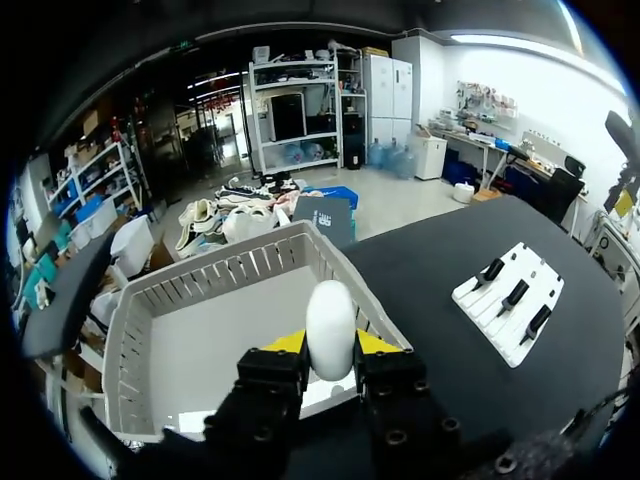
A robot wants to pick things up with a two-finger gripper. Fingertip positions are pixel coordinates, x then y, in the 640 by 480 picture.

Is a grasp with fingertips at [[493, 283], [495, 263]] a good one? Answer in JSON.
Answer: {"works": false, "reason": "slips"}

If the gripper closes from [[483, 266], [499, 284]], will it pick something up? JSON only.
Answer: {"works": true}

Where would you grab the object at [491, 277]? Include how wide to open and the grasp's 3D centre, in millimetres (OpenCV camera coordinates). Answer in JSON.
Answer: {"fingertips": [[478, 271], [494, 287]], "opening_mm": 42, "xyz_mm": [247, 44, 277]}

